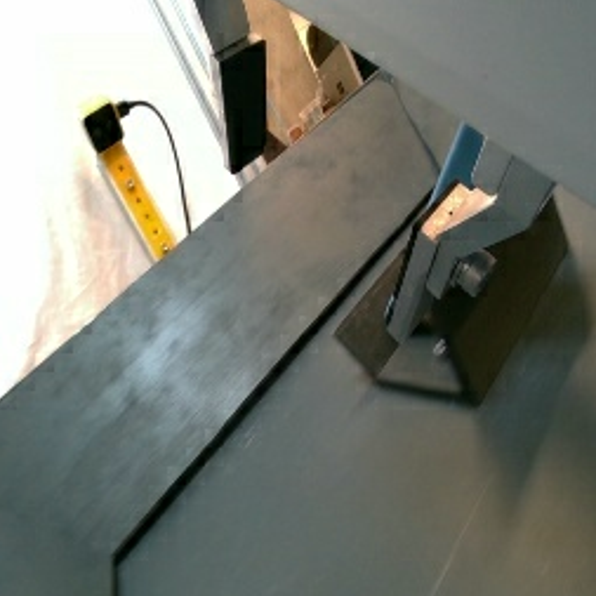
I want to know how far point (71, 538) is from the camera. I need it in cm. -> 31.8 centimetres
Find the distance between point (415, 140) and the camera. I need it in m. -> 0.559 metres
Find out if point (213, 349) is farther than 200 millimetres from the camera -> yes
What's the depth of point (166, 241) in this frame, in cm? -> 52.9 centimetres
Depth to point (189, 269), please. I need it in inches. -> 18.0 inches
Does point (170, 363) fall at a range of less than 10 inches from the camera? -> no
